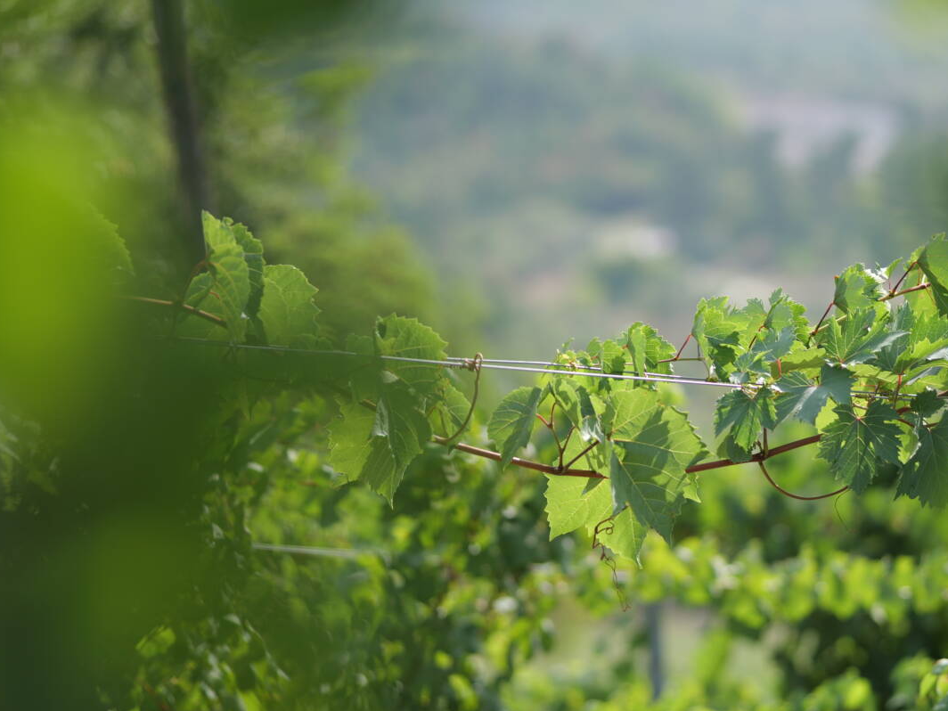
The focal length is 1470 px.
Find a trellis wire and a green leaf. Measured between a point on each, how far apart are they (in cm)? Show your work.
Trellis wire: at (503, 365), depth ≈ 117.8 cm
Green leaf: at (649, 457), depth ≈ 115.2 cm
Offset across the image ≈ 13.7 cm
Depth offset = 117.8 - 115.2 = 2.6 cm
Total distance = sqrt(offset across the image^2 + depth offset^2) = sqrt(13.7^2 + 2.6^2) = 13.9 cm
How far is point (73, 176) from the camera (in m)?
0.584
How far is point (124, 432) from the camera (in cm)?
68.0
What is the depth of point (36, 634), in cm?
65.6
